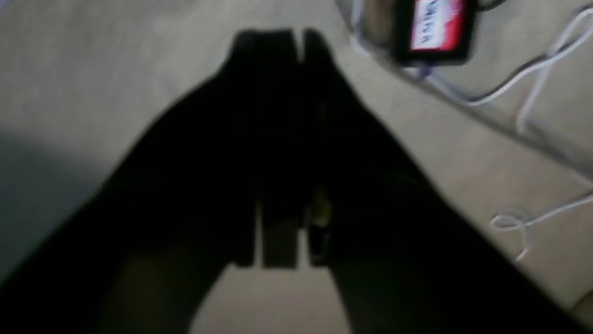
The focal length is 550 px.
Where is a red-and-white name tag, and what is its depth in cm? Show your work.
Pixel: (438, 22)
Edge pixels: (411, 22), (462, 24)
Span in the image = sqrt((462 - 411)^2 + (24 - 22)^2) = 51 px
Real span: about 6.3 cm
Depth = focal length * real span / span in the image = 550 * 6.3 / 51 = 67.9 cm
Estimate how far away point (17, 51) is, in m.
0.79
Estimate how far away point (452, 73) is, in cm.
81.4
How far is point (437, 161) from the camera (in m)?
0.93
